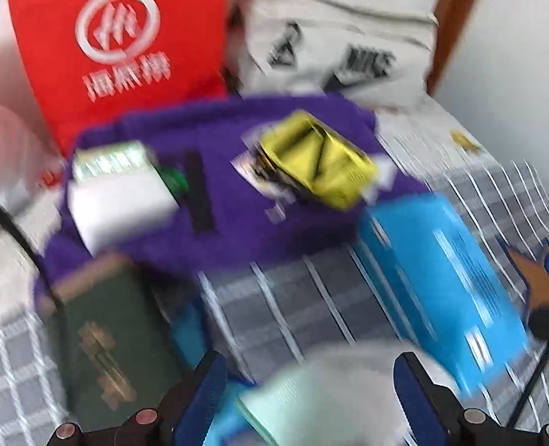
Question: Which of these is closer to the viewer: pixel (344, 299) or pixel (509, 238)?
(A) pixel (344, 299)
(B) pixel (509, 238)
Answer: (A)

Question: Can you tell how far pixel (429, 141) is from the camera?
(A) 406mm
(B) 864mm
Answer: (A)

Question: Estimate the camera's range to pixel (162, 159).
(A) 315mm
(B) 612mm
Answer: (A)

